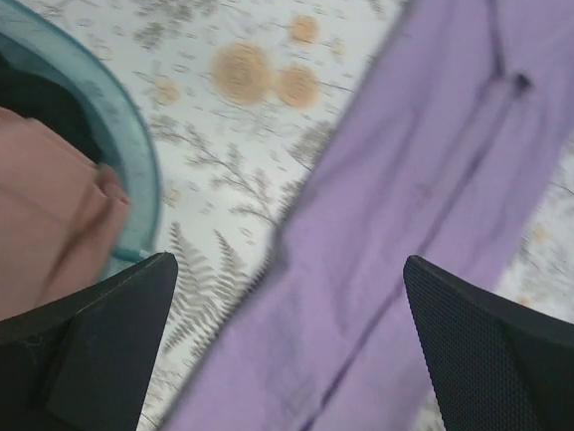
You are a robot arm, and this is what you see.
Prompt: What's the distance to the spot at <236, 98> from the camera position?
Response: It's 0.264 m away.

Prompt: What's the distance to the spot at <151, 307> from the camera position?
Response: It's 0.127 m away.

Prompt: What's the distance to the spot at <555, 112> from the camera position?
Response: It's 0.382 m away.

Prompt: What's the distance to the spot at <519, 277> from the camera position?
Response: It's 0.417 m away.

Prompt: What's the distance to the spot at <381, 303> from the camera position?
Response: It's 0.352 m away.

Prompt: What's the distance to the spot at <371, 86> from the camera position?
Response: It's 0.299 m away.

